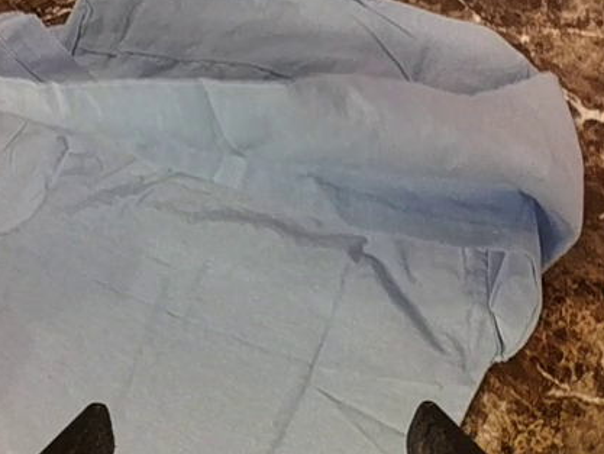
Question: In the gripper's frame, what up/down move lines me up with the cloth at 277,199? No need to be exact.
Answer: down by 71 millimetres

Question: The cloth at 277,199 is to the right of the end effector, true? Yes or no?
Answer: yes

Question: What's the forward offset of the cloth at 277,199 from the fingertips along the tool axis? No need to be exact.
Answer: 235 millimetres

